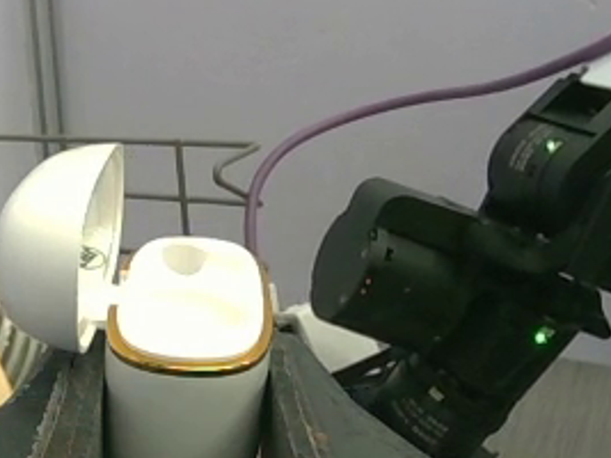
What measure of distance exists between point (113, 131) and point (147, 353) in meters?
0.940

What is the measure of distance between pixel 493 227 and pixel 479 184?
461 millimetres

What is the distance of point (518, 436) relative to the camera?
27.45 inches

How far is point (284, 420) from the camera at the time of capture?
102 millimetres

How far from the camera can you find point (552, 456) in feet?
2.193

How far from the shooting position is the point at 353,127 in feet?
2.938

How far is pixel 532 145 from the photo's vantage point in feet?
1.390

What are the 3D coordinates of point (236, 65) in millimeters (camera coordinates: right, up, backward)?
(-73, 170, -938)

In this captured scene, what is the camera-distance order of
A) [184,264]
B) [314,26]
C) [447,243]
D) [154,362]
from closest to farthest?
1. [154,362]
2. [184,264]
3. [447,243]
4. [314,26]

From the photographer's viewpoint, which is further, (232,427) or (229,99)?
(229,99)

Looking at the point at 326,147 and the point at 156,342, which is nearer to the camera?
the point at 156,342

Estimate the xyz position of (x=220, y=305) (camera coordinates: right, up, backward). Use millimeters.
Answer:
(-12, -11, -124)

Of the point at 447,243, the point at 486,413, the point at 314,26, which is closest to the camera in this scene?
the point at 447,243

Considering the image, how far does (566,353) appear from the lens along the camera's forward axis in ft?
2.868

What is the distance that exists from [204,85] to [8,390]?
629 mm

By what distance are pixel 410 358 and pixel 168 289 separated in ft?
1.097

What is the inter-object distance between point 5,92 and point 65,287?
0.932 metres

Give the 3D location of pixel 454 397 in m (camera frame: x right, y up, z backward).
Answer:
(0.069, -0.080, -0.434)

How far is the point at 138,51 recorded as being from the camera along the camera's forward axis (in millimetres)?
984

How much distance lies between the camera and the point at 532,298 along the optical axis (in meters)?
0.415

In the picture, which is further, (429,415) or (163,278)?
(429,415)

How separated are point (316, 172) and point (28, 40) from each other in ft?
1.227

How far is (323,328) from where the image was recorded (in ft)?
1.594
